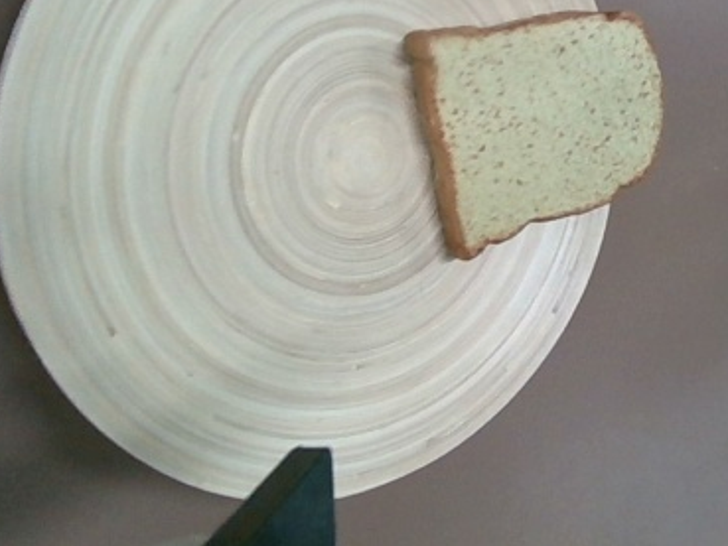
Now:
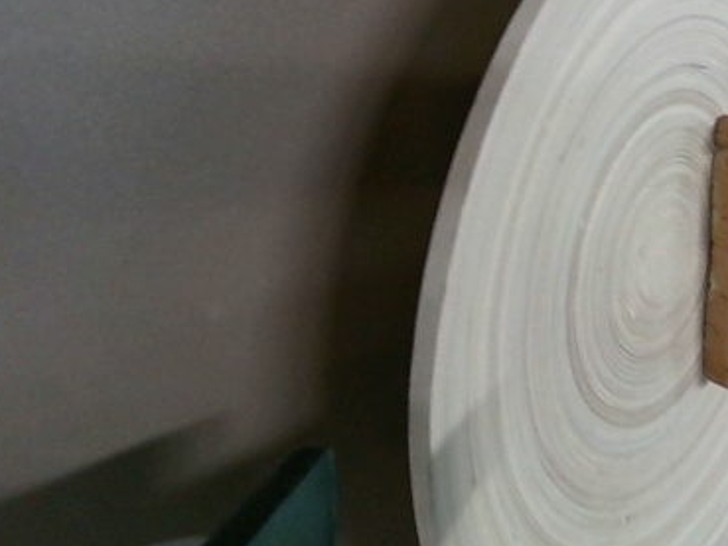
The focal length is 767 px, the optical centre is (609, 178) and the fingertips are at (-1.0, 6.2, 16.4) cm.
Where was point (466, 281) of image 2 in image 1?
[38, 189]
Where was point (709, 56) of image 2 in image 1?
out of view
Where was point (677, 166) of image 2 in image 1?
[361, 80]
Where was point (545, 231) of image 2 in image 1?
[176, 146]
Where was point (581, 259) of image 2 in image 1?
[243, 165]
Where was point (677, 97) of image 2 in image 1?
[339, 23]
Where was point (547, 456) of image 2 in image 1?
[234, 317]
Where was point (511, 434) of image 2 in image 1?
[174, 300]
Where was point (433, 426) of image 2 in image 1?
[21, 289]
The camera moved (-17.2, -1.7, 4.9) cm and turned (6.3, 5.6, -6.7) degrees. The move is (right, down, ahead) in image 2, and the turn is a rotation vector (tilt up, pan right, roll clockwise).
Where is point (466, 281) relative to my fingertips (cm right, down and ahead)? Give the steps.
In image 1: (38, 189)
Lens distortion: small
Corrected for the turn = (38, 189) rotated by (-6.3, -5.6, 6.7) degrees = (-92, 201)
Shift in x = -92 - 466 = -558 px
Pixels from centre = -92 - 609 = -701 px
Depth = (focal length * move right - pixels from centre * move ahead) / shift = (767 * (-17.2) - (-701) * 4.9) / (-558) = (-13192.4 - (-3434.9)) / (-558) = -9757.5 / (-558) = 17.5 cm
Right of the camera = (x - centre x) * depth / focal length = (466 - 609) * 17.5 / 767 = -3.3 cm
Down from the camera = (y - centre y) * depth / focal length = (281 - 178) * 17.5 / 767 = 2.4 cm
From the fingertips = (right, down, depth) - fingertips = (-3.3, 2.4, 17.5) - (-1.0, 6.2, 16.4) = (-2.3, -3.8, 1.1) cm
Between the fingers? no
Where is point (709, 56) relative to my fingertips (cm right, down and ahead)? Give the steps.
In image 1: out of view, so can't triangulate
Depth by eye: about 29.5 cm
Right of the camera = (x - centre x) * depth / focal length = (709 - 609) * 29.5 / 767 = 3.8 cm
Down from the camera = (y - centre y) * depth / focal length = (56 - 178) * 29.5 / 767 = -4.7 cm
From the fingertips = (right, down, depth) - fingertips = (3.8, -4.7, 29.5) - (-1.0, 6.2, 16.4) = (4.8, -10.9, 13.1) cm
Between the fingers? no
